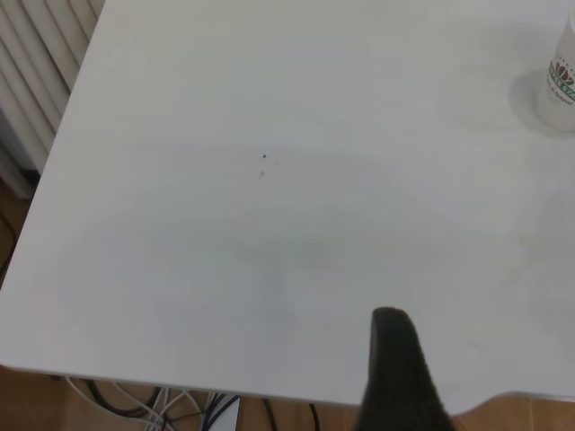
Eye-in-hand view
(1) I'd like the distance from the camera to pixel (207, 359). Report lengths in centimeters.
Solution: 45.7 centimetres.
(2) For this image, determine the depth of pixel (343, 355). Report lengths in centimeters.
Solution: 46.1 centimetres.
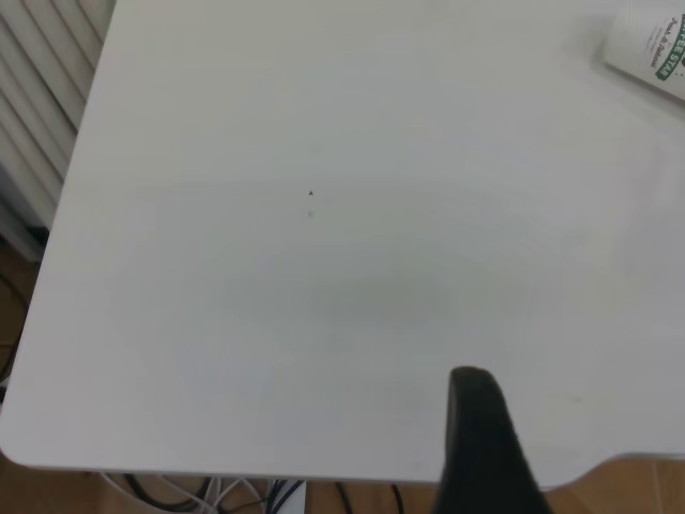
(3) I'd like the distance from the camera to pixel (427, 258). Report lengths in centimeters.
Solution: 51.7 centimetres.
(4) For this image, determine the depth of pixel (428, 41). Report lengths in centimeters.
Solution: 61.7 centimetres.
